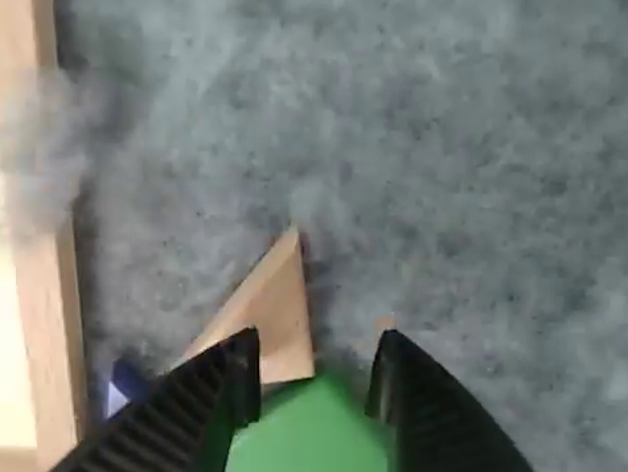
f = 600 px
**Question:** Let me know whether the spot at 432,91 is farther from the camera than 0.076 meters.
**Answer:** Yes

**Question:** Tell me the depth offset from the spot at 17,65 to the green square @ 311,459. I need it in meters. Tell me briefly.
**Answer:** Depth-wise, the green square @ 311,459 exceeds the spot at 17,65 by 0.030 meters.

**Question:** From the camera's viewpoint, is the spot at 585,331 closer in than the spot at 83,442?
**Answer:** No

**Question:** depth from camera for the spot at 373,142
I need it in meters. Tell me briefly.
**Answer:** The depth of the spot at 373,142 is 0.121 meters.

